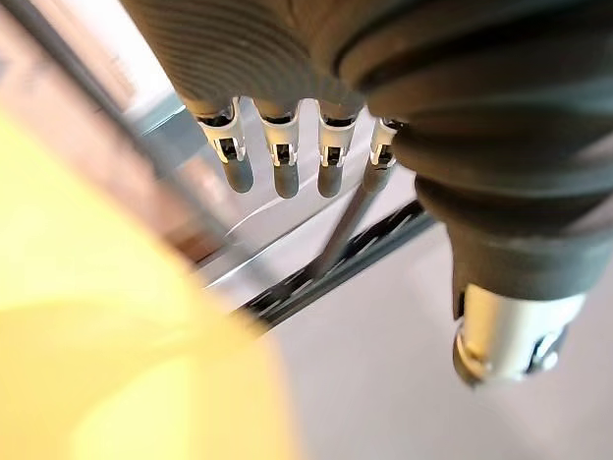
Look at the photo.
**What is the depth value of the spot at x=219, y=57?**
The spot at x=219, y=57 sits about 0.077 meters away.

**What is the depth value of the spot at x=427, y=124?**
The spot at x=427, y=124 sits about 0.060 meters away.

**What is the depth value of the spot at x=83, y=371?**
The spot at x=83, y=371 sits about 0.160 meters away.

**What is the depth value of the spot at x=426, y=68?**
The spot at x=426, y=68 sits about 0.052 meters away.

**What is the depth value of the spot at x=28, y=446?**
The spot at x=28, y=446 sits about 0.126 meters away.

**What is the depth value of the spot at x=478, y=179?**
The spot at x=478, y=179 sits about 0.053 meters away.

